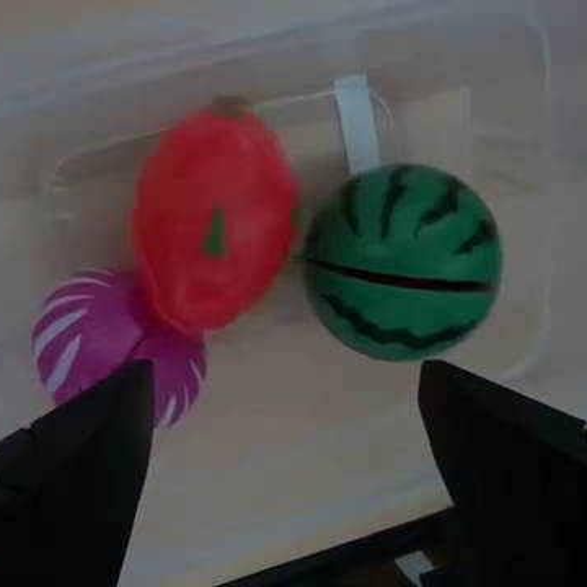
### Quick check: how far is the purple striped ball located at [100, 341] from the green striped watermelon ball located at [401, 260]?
Approximately 8.9 centimetres

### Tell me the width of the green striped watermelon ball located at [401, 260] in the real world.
Approximately 5.9 centimetres

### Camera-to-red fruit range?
Approximately 14.2 centimetres

